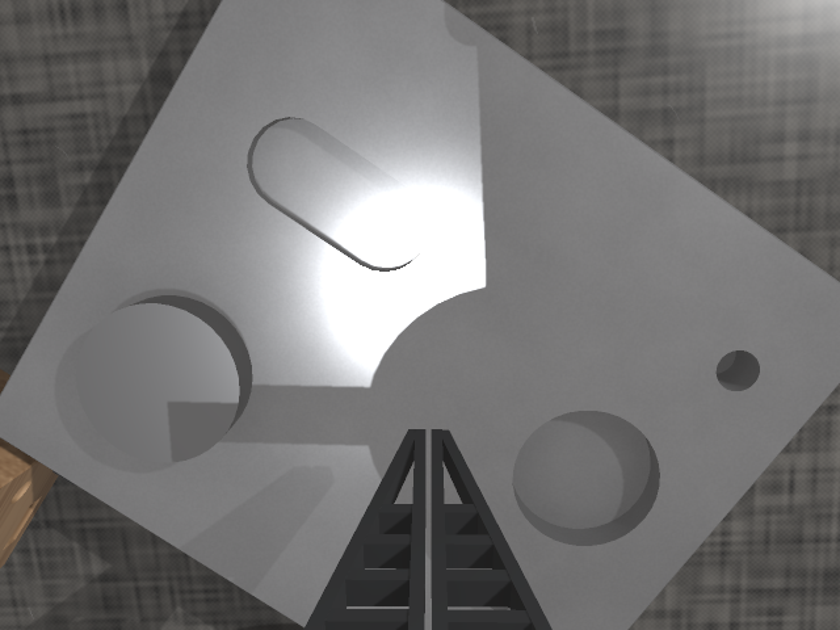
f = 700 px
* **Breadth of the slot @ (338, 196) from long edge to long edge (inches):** 0.9
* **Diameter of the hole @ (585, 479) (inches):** 1.6
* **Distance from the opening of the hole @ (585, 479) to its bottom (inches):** 0.4
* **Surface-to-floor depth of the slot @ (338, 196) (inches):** 0.2
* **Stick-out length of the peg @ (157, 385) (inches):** 0.5
